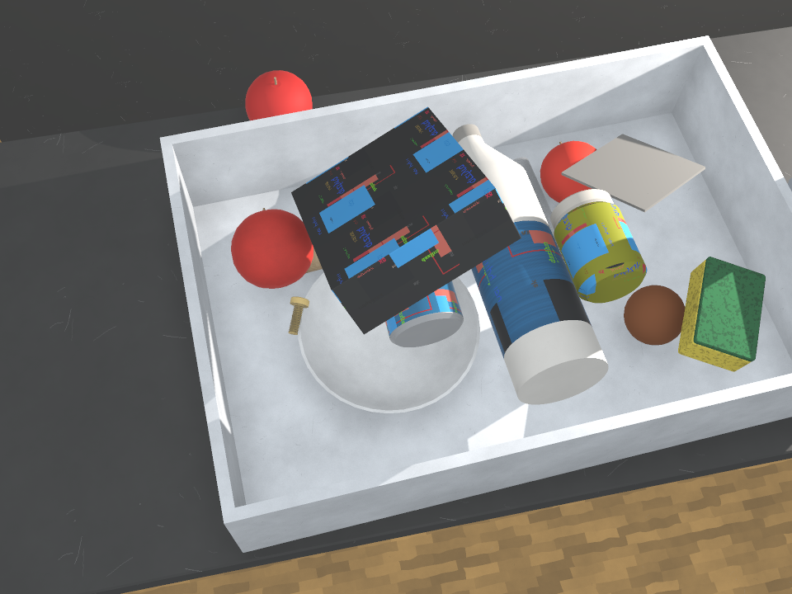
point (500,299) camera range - 0.849 meters.
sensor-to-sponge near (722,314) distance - 0.874 meters.
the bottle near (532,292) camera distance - 0.833 meters.
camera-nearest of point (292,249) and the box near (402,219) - The box near (402,219).
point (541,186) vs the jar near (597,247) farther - Point (541,186).
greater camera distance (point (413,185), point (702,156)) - Point (702,156).
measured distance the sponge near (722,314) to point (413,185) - 0.332 meters.
